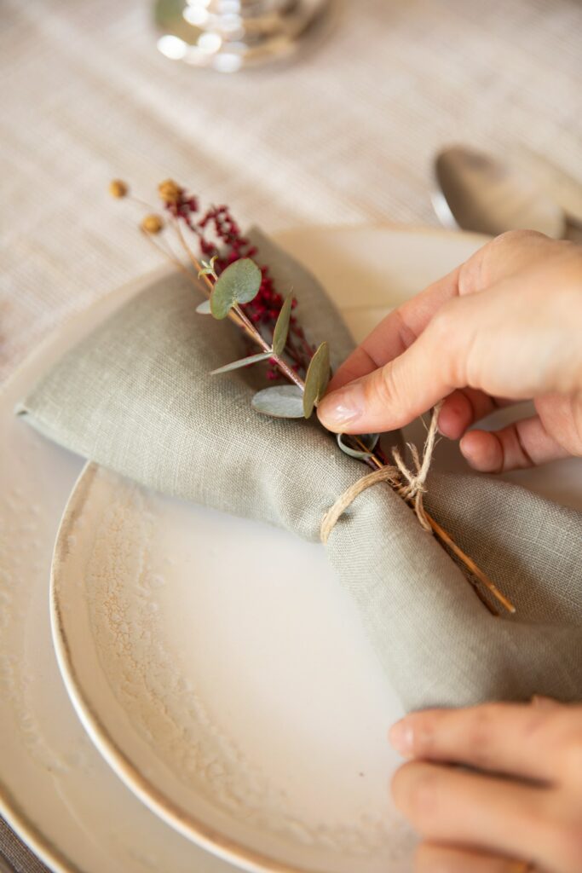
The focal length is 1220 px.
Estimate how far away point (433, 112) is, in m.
0.595
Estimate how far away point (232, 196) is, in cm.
56.9
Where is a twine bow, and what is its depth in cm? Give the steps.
Location: (394, 477)
Endpoints: (319, 534), (441, 404)
Size in pixels = √((441 − 319)² + (534 − 404)²) = 178 px
Real size ≈ 5.8 cm
Distance = focal length × real size / size in pixels = 1220 × 5.8 / 178 = 39.8 cm
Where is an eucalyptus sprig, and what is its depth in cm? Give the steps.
Location: (262, 329)
Endpoints: (116, 179), (497, 612)
Size in pixels = √((497 − 116)² + (612 − 179)²) = 577 px
Real size ≈ 20.2 cm
Distance = focal length × real size / size in pixels = 1220 × 20.2 / 577 = 42.7 cm
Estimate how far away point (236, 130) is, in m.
0.594
